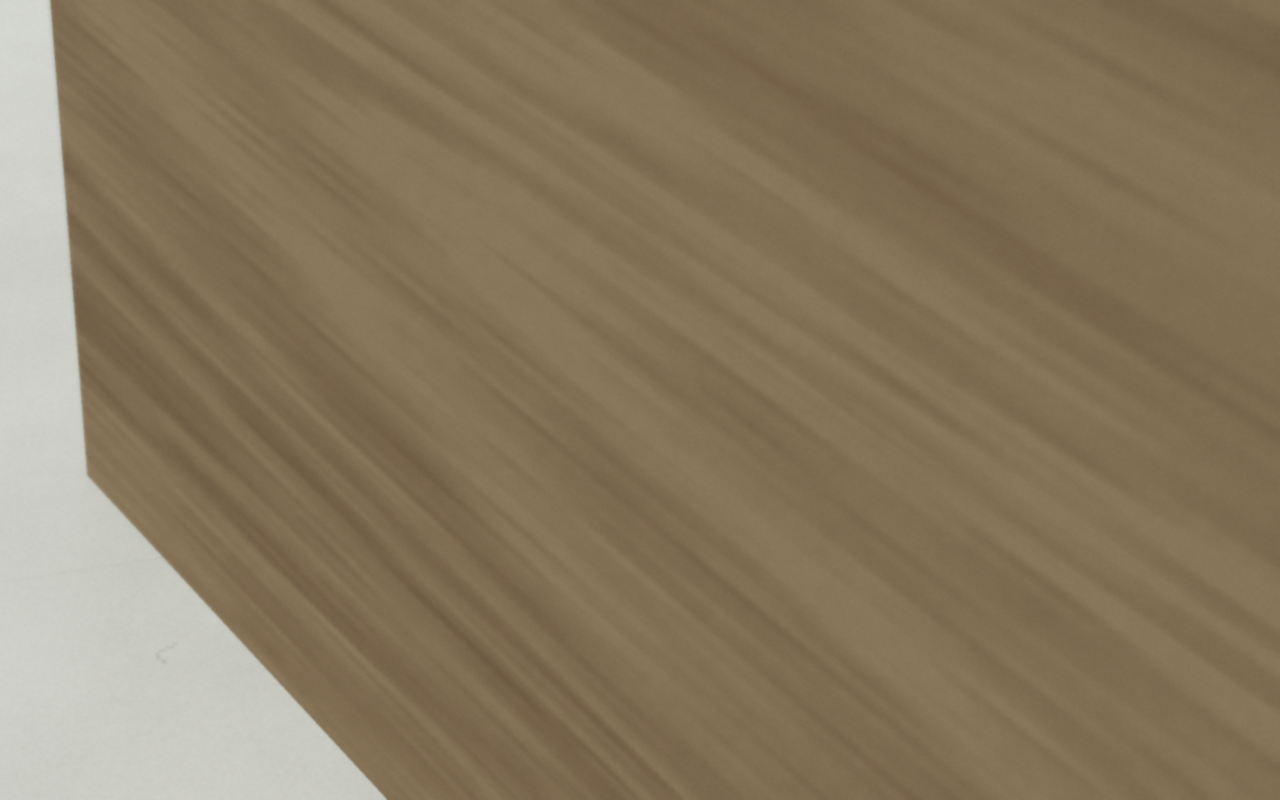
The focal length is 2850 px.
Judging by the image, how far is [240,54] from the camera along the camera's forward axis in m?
0.329

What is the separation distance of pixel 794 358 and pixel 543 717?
7.5cm

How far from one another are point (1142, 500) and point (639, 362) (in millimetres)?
69

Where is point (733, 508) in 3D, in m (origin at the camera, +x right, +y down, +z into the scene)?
(0.009, 0.010, 0.265)

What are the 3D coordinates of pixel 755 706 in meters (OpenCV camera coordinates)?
(0.011, 0.029, 0.271)

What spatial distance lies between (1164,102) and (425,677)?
15.5cm

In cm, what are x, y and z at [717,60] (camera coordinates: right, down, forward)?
(0.7, -2.9, 24.7)

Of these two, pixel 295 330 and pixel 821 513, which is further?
pixel 295 330

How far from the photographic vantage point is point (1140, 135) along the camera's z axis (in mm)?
204

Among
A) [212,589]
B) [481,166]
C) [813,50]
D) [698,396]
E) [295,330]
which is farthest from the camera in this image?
[212,589]

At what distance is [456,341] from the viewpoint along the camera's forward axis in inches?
11.92

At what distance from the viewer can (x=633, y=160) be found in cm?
26.3

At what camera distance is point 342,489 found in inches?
13.31

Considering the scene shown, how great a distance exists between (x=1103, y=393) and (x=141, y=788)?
17.5 centimetres

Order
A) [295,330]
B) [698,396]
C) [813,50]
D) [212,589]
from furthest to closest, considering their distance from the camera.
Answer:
[212,589] → [295,330] → [698,396] → [813,50]

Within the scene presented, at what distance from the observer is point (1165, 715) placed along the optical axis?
219 millimetres

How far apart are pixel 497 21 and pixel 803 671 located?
0.229 feet

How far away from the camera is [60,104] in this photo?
382 mm

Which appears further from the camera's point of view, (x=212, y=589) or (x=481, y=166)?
(x=212, y=589)

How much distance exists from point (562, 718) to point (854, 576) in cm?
6.4

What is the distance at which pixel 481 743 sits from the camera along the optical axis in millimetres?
325

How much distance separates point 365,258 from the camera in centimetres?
31.6

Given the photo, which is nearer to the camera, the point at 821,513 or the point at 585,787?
the point at 821,513
